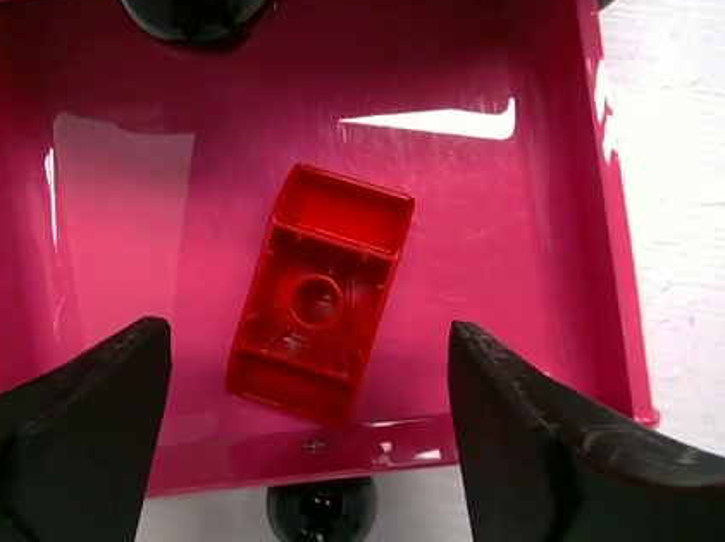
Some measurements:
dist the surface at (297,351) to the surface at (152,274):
6.5 cm
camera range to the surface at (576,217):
18.9 cm
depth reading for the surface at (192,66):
20.4 cm
